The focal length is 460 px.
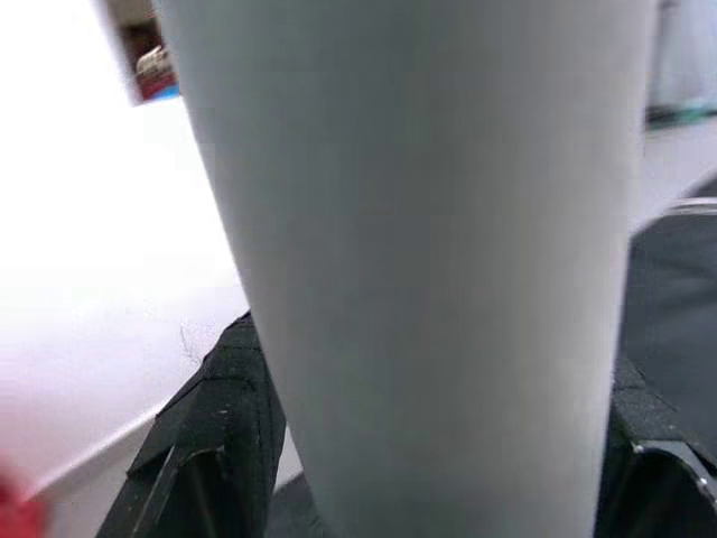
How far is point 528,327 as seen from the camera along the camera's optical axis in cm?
4.5

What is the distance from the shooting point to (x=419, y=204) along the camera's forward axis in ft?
0.13

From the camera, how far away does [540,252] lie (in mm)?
42

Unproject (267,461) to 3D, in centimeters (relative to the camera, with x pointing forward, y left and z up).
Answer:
(7.2, 1.5, -3.2)

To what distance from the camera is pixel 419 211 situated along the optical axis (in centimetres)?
4.0

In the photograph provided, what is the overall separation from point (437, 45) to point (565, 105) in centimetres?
1.2

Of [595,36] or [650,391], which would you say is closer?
[595,36]

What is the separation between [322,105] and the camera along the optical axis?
0.123 feet

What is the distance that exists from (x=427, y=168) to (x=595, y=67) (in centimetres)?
1.6

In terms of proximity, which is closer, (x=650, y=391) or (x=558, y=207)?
(x=558, y=207)

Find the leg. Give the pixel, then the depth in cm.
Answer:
(427, 246), 4.1 cm

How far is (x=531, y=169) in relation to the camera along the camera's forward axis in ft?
0.13

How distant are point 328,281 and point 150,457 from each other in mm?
38

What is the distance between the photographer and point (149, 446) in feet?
0.20

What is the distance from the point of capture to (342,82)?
0.04 m

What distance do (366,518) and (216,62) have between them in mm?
57

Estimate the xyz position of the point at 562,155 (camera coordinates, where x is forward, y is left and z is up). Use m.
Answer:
(0.039, -0.018, 0.009)

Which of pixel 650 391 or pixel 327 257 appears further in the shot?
pixel 650 391
